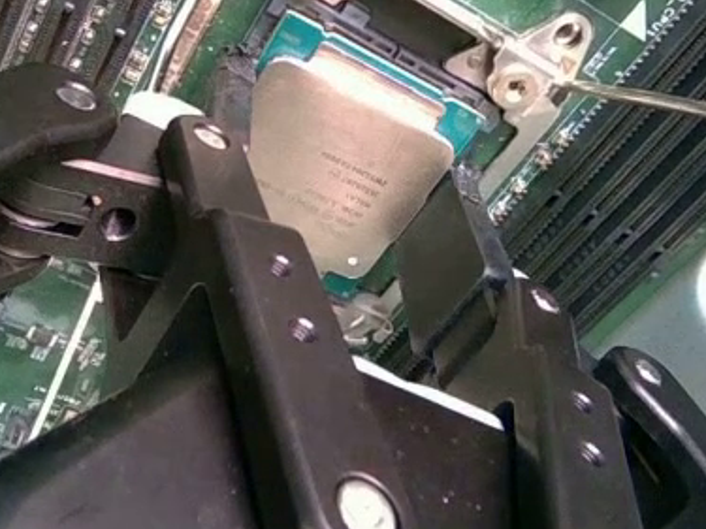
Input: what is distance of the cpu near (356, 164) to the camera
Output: The range from the camera to the cpu near (356, 164) is 5.8 inches.
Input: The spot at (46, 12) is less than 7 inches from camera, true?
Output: yes
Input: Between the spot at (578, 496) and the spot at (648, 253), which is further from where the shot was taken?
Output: When the spot at (648, 253) and the spot at (578, 496) are compared by camera distance, the farther is the spot at (648, 253).
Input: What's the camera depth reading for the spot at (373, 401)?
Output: The distance from the camera to the spot at (373, 401) is 3.4 inches.
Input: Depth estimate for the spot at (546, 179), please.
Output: The spot at (546, 179) lies at roughly 6.5 inches from the camera.
